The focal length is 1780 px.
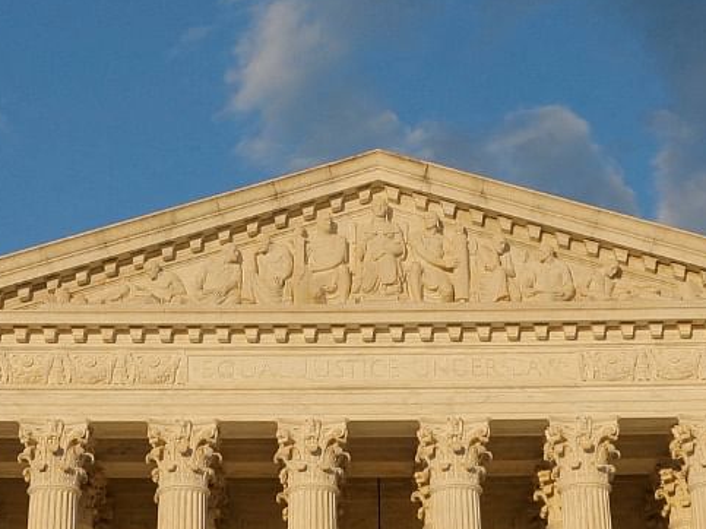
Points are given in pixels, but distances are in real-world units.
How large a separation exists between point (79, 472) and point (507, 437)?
7.41m

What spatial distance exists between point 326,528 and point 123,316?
16.8 ft

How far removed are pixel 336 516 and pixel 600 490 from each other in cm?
473

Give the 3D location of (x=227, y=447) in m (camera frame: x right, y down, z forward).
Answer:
(-2.23, 3.27, 32.07)

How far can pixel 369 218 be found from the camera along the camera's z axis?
105ft

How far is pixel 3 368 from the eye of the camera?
31063 millimetres

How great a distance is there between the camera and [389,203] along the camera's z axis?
105 ft

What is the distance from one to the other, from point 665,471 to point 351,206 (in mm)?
7464

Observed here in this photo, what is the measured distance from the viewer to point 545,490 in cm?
3206

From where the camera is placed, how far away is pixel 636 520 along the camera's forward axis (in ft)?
110

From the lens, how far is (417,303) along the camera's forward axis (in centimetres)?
3117

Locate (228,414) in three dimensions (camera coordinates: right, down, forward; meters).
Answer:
(-2.11, 2.56, 30.72)

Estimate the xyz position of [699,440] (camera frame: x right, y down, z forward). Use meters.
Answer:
(5.93, 3.02, 30.30)

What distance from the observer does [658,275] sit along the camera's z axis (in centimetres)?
3140

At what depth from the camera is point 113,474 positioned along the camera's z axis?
32.5 m

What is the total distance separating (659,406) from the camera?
1203 inches

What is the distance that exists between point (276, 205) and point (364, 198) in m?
1.58

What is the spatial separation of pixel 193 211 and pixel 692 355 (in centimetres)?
911
